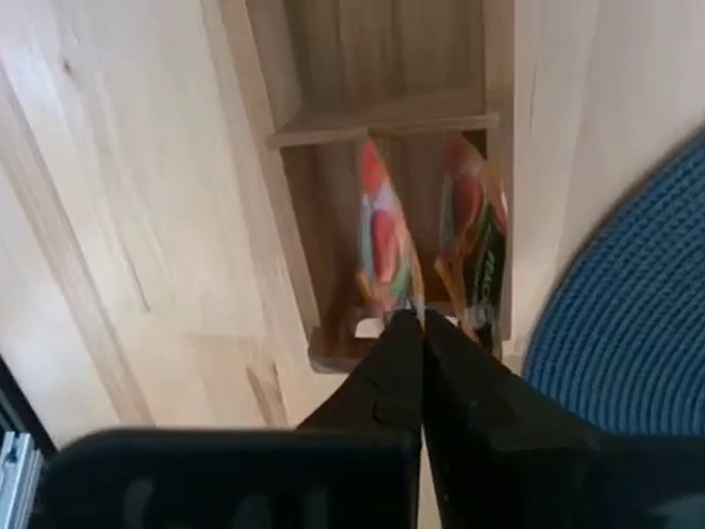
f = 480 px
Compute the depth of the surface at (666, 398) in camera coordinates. 0.230 meters
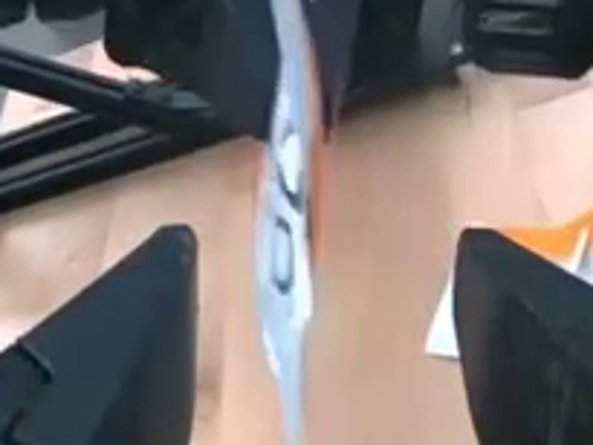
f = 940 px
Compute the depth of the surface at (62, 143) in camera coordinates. 0.714 meters
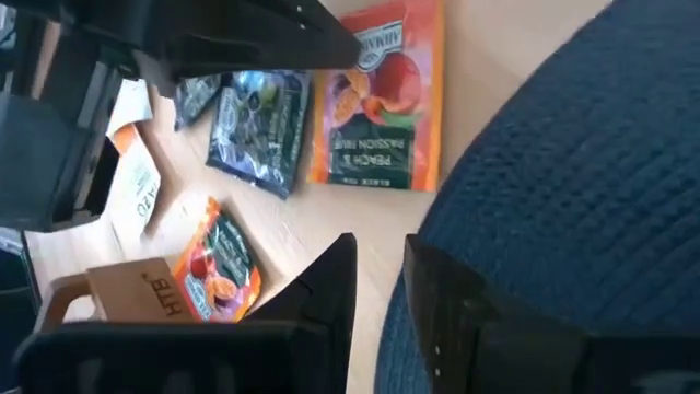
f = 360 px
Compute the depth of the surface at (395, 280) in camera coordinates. 0.146 meters
